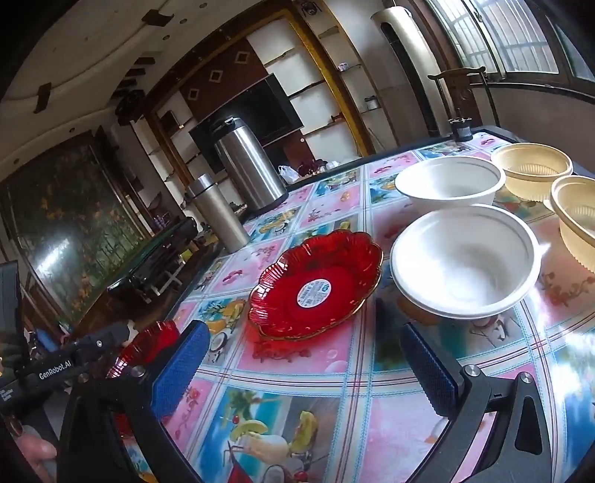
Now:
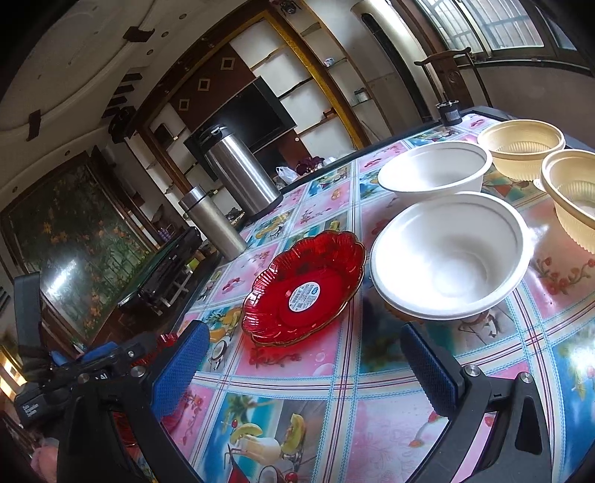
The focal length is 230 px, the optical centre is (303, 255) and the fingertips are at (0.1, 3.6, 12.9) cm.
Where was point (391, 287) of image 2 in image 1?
[412, 286]
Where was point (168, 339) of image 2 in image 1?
[163, 328]
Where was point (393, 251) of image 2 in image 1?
[411, 253]
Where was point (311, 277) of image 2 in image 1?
[321, 274]
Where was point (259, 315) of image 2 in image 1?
[267, 309]
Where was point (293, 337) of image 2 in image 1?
[304, 333]
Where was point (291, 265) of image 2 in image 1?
[300, 261]
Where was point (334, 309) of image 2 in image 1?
[347, 307]
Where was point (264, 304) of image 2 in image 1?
[272, 298]
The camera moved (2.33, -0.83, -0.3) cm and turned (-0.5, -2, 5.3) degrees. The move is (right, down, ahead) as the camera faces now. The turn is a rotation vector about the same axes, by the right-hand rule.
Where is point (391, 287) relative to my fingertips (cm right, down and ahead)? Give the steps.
Match in image 1: (412, 286)
Lens distortion: too large to triangulate
Depth by eye ≈ 15.3 cm
Right of the camera ≈ 6.2 cm
Down from the camera ≈ 2.3 cm
Offset = (right, down, depth) - fingertips = (6.2, 2.3, 15.3) - (0.1, 3.6, 12.9) = (6.1, -1.3, 2.4) cm
Would the fingertips close on that exact spot? no
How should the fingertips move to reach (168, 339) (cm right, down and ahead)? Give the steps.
Match in image 1: (163, 328)
Lens distortion: too large to triangulate
Depth by eye ≈ 26.9 cm
Right of the camera ≈ -19.2 cm
Down from the camera ≈ 12.0 cm
Offset = (right, down, depth) - fingertips = (-19.2, 12.0, 26.9) - (0.1, 3.6, 12.9) = (-19.3, 8.4, 14.0) cm
Would the fingertips close on that exact spot? no
